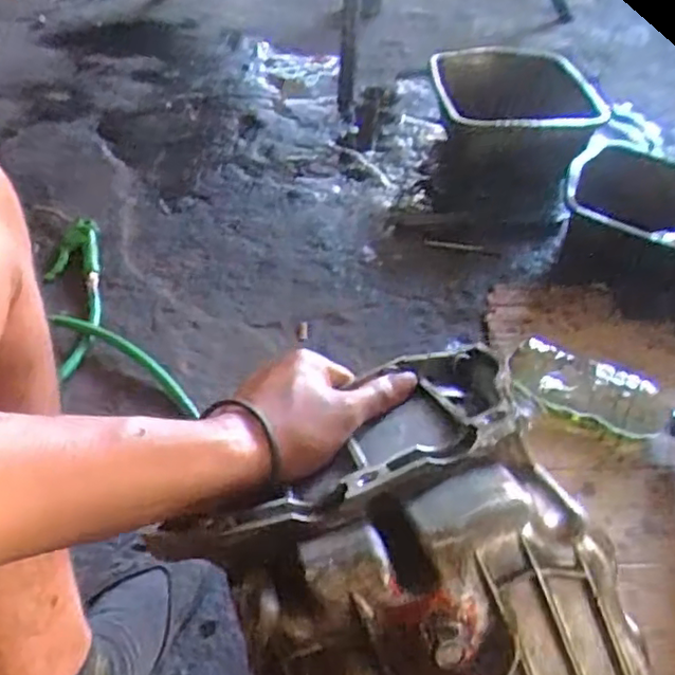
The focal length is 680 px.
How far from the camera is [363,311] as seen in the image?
0.99 meters

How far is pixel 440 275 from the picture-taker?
1.02 m

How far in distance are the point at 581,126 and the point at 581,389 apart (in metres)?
0.52

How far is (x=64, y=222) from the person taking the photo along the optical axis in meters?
1.09

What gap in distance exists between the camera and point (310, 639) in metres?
0.30

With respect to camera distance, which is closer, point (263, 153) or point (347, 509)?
point (347, 509)

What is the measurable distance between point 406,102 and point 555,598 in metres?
1.38

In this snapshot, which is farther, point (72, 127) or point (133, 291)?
point (72, 127)

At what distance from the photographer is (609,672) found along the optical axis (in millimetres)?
316

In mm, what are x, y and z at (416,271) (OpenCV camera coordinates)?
(120, -101, 1029)

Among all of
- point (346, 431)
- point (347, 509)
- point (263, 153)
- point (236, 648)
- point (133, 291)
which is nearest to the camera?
point (347, 509)

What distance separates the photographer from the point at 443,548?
29.6 cm

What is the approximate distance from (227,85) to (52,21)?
0.62 metres

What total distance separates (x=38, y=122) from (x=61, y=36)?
1.309ft

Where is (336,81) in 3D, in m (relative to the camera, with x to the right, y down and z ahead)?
(-0.001, -0.587, 1.556)

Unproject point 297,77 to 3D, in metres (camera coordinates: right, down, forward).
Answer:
(-0.094, -0.618, 1.611)

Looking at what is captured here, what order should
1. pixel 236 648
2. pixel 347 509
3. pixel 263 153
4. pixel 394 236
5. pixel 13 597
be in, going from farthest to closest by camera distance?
pixel 263 153
pixel 394 236
pixel 236 648
pixel 13 597
pixel 347 509

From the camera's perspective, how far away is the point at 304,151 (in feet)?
4.25

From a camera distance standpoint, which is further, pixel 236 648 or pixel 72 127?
pixel 72 127

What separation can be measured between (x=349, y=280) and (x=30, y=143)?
82.0 cm

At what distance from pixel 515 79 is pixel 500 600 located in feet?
4.10

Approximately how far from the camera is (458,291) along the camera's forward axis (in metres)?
0.99

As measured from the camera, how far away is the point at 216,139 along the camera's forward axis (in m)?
1.39
